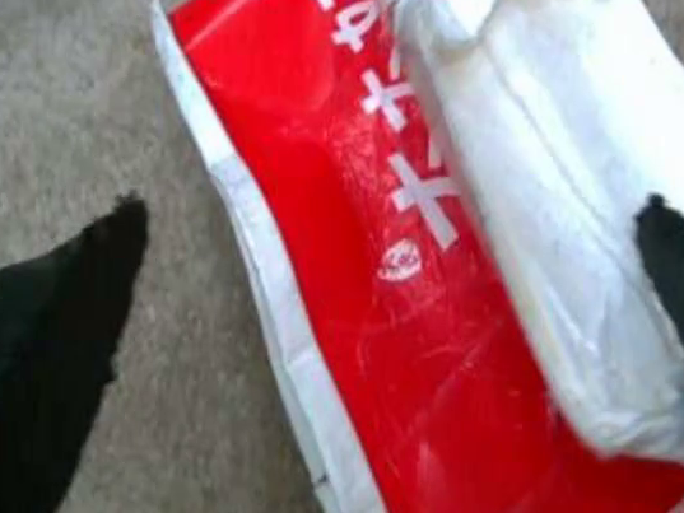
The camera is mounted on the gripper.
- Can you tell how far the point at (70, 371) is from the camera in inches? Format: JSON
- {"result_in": 3.7}
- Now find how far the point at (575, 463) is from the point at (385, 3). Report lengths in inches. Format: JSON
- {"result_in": 3.2}
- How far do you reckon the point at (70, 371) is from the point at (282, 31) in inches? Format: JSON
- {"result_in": 3.1}
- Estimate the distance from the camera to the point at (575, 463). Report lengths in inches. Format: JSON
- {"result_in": 4.3}
